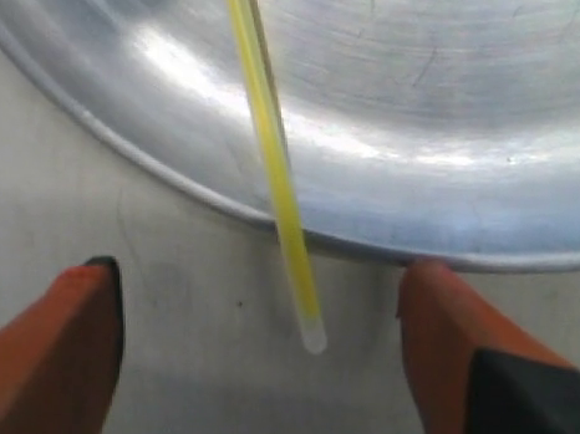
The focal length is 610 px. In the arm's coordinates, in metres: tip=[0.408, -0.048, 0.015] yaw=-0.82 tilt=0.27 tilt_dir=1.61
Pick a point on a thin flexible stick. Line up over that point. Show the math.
Thin flexible stick: at (259, 92)
Spot straight below the gripper: (284, 264)
Offset right in the image: about -0.006 m
Offset up in the image: about 0.039 m
Image right, in the arm's axes = (cos(yaw), sin(yaw)) = (cos(-0.82), sin(-0.82)) = (0.682, -0.731)
Image up, in the arm's axes = (-sin(yaw), cos(yaw)) = (0.731, 0.682)
Move = offset right * image right + offset up * image up = -0.006 * (0.682, -0.731) + 0.039 * (0.731, 0.682) = (0.024, 0.031) m
Target = tip + move = (0.408, -0.048) + (0.024, 0.031) = (0.432, -0.017) m
Length of the move = sqrt(0.024^2 + 0.031^2) = 0.039 m
Lined up to begin with (within 0.02 m)? 0.039 >= 0.02, so no
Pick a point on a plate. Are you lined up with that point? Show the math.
Plate: at (113, 134)
Spot straight below the gripper: (284, 264)
Offset right in the image: about -0.037 m
Offset up in the image: about 0.029 m
Image right, in the arm's axes = (cos(yaw), sin(yaw)) = (cos(-0.82), sin(-0.82)) = (0.682, -0.731)
Image up, in the arm's axes = (-sin(yaw), cos(yaw)) = (0.731, 0.682)
Move = offset right * image right + offset up * image up = -0.037 * (0.682, -0.731) + 0.029 * (0.731, 0.682) = (-0.004, 0.047) m
Target = tip + move = (0.408, -0.048) + (-0.004, 0.047) = (0.404, -0.001) m
Length of the move = sqrt((-0.004)^2 + 0.047^2) = 0.047 m
Lined up (within 0.02 m)? 0.047 >= 0.02, so no
